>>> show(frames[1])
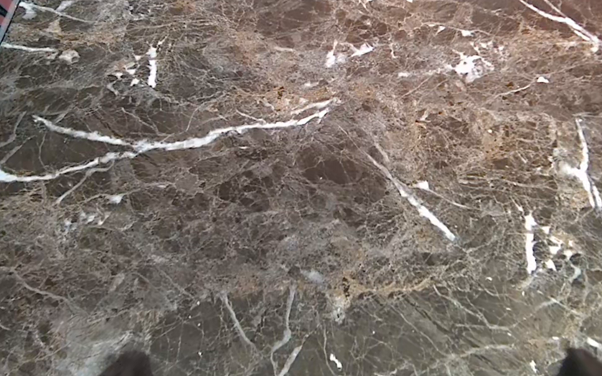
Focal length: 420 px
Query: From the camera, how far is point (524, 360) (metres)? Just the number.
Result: 0.259
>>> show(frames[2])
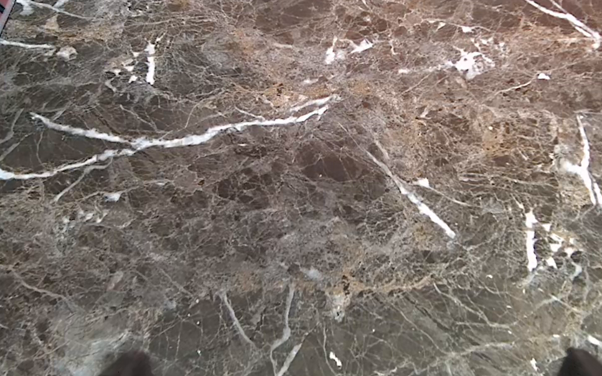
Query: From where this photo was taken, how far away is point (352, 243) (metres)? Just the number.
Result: 0.291
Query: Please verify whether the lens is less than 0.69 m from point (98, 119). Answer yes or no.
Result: Yes
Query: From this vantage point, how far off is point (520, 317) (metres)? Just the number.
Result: 0.265
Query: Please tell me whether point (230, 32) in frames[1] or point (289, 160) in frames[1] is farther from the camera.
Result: point (230, 32) in frames[1]
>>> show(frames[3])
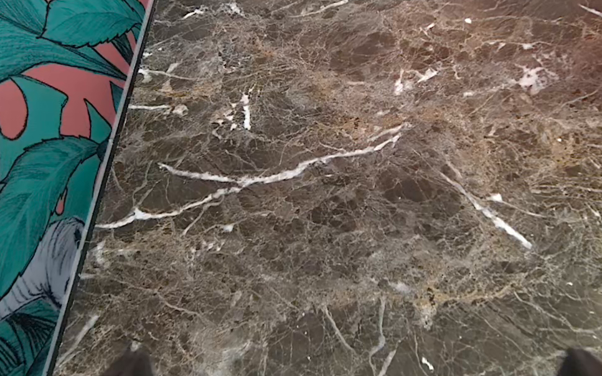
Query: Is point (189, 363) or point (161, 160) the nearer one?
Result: point (189, 363)
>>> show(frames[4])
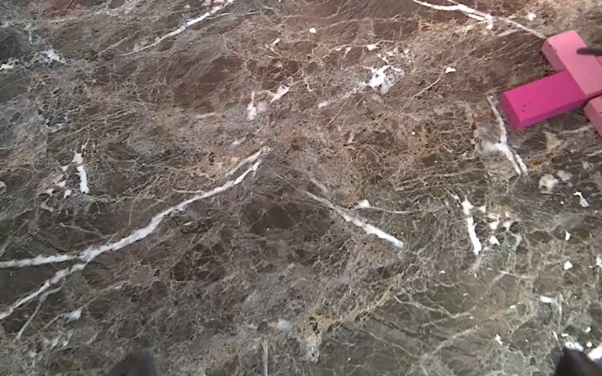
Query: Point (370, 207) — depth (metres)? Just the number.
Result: 0.324
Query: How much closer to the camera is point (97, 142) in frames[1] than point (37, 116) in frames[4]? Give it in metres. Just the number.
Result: 0.071
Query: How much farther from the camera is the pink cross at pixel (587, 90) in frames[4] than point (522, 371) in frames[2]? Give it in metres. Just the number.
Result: 0.055
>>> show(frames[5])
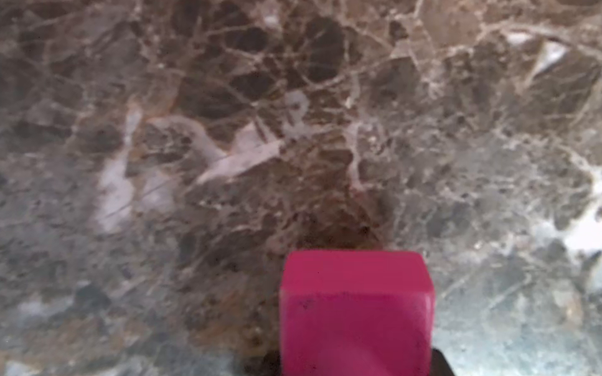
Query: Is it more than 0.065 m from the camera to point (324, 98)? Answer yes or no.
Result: Yes
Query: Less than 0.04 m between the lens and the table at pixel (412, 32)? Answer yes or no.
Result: No
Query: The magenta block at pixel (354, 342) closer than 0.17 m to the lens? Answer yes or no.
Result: Yes
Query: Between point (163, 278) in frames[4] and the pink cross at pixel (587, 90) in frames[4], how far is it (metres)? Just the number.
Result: 0.360
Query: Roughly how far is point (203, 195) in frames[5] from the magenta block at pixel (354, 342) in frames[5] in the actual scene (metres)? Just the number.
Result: 0.045
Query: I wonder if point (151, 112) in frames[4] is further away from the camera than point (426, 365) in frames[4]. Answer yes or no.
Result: Yes
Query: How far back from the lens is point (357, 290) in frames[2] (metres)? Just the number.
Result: 0.281
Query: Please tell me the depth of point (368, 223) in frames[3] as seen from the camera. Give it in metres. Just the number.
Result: 0.337
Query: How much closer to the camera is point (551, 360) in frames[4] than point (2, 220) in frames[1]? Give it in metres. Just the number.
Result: 0.053
